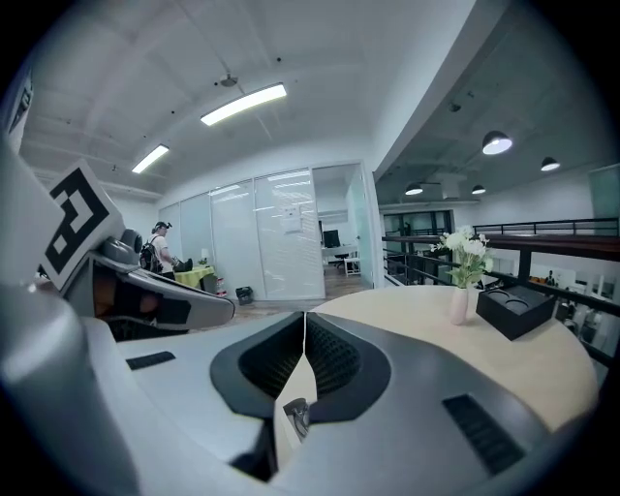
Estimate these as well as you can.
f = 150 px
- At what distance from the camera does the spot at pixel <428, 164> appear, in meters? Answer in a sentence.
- The estimated depth of the spot at pixel <428, 164> from the camera is 3.47 m.
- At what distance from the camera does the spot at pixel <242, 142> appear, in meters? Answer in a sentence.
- The estimated depth of the spot at pixel <242, 142> from the camera is 2.46 m.
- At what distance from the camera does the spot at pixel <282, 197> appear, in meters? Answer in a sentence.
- The estimated depth of the spot at pixel <282, 197> from the camera is 2.46 m.
